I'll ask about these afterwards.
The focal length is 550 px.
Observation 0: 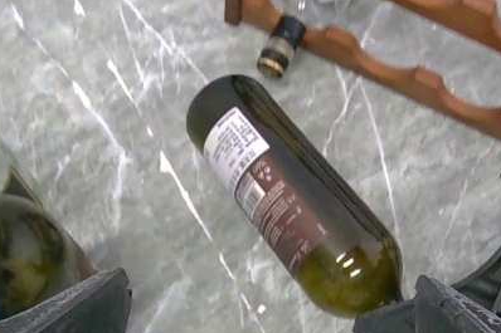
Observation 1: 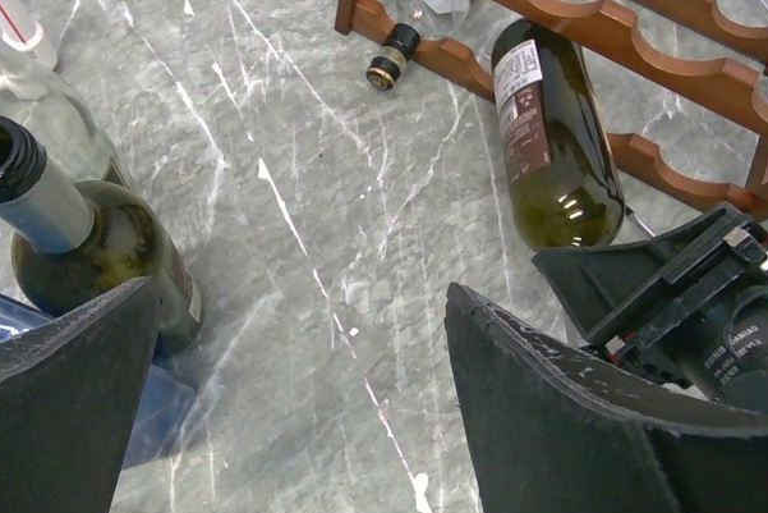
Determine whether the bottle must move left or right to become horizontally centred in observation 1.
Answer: Left.
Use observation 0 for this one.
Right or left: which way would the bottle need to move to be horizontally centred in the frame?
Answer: Left.
